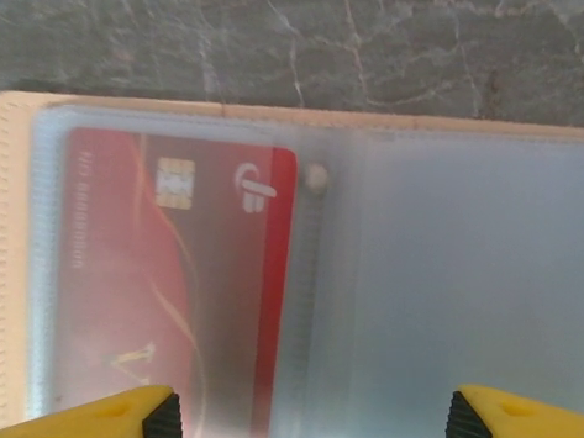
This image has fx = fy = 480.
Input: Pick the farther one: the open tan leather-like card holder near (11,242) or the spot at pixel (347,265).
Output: the open tan leather-like card holder near (11,242)
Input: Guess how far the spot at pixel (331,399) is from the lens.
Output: 10.5 centimeters
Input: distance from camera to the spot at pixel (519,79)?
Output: 10.1 centimeters
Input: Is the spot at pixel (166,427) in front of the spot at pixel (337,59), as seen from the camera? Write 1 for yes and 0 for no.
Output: 1
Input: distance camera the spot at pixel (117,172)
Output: 11.3 centimeters
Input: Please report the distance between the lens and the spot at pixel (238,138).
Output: 10.7 centimeters
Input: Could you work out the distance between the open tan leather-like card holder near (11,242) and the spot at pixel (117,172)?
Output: 3.7 centimeters
